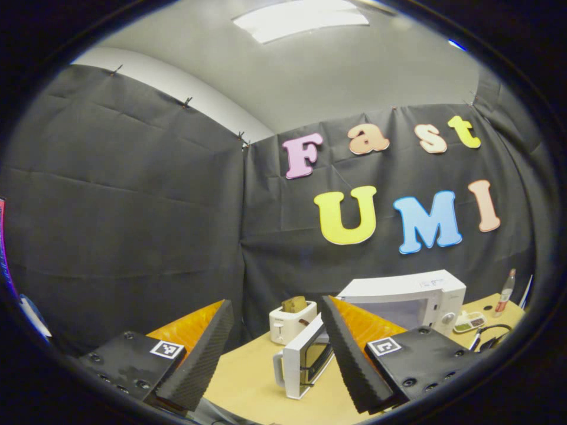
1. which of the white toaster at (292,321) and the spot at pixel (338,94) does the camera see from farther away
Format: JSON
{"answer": "spot at pixel (338,94)"}
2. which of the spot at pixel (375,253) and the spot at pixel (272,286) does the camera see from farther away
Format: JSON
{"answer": "spot at pixel (272,286)"}
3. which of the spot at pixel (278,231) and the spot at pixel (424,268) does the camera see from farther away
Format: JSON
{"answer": "spot at pixel (278,231)"}
